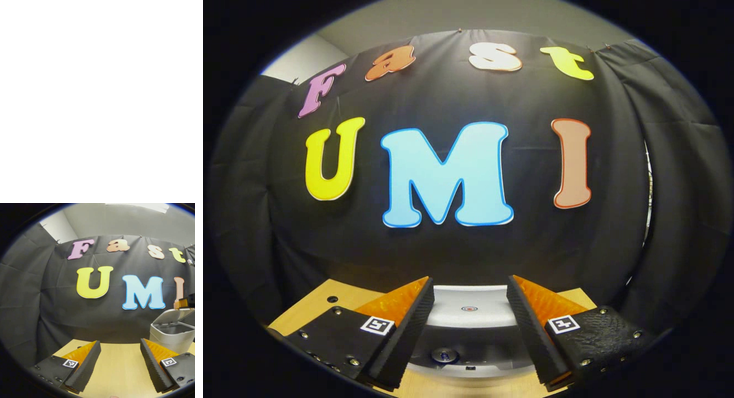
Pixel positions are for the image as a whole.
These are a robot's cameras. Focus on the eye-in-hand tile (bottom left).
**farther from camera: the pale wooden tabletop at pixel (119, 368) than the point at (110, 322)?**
No.

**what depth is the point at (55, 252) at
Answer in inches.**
37.0in, roughly.

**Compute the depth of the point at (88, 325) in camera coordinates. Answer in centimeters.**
It's about 73.7cm away.

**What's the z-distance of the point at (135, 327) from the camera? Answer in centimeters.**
64.7cm from the camera.

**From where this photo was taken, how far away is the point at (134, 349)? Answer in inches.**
Looks like 22.0in.

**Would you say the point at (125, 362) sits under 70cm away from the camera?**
Yes.

